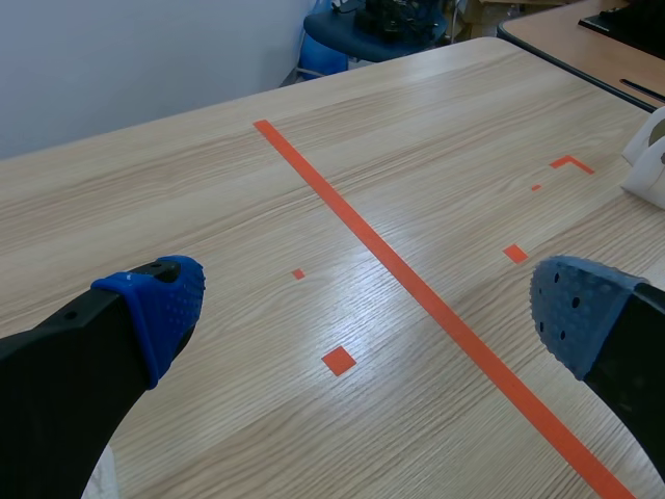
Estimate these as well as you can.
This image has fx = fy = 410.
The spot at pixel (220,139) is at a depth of 48.5 centimeters.
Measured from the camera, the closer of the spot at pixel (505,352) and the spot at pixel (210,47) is the spot at pixel (505,352).
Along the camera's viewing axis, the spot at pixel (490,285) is 37.7 centimeters out.
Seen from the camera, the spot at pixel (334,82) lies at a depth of 59.3 centimeters.
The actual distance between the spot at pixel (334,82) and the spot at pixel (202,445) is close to 50.7 centimeters.
